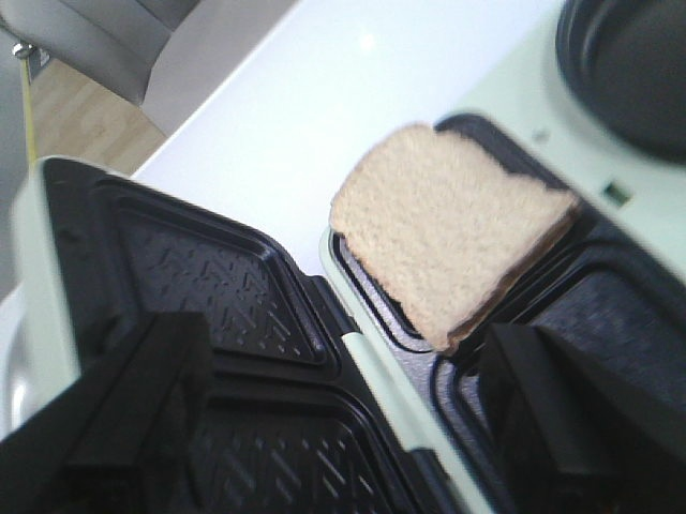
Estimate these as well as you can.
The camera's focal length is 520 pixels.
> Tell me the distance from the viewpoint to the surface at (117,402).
Looks like 7.9 centimeters.
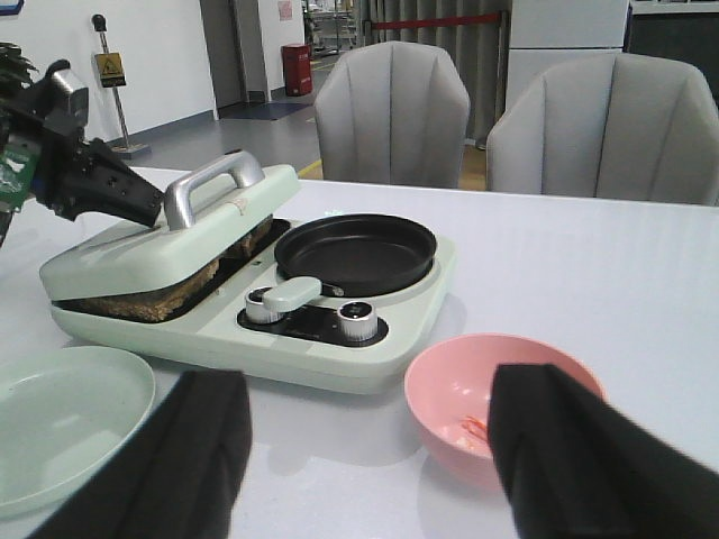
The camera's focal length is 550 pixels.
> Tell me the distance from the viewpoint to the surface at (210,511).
Looks like 7.9 centimeters.
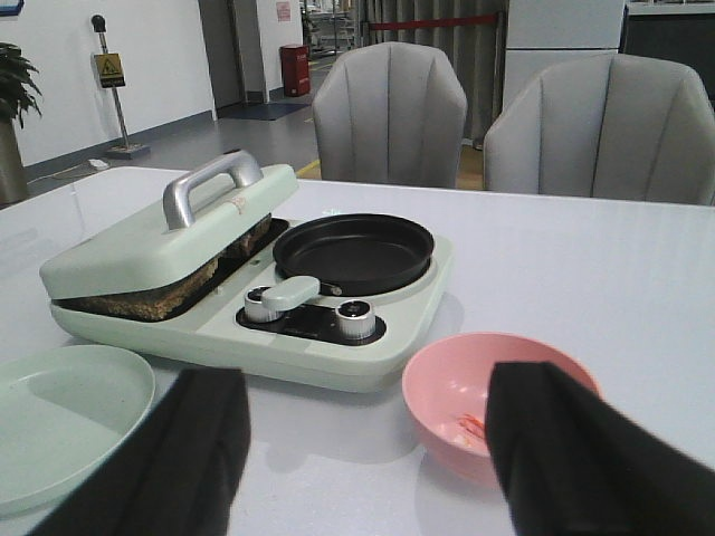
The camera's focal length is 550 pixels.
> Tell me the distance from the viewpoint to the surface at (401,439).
Looks like 41.7 centimeters.
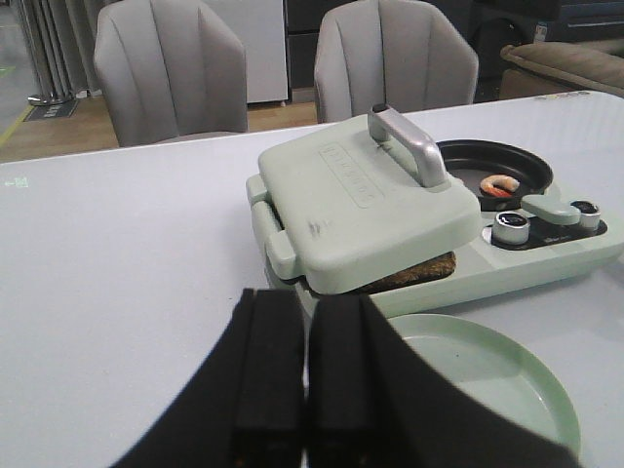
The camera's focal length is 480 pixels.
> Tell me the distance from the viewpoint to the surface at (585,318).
Looks like 46.6 centimeters.
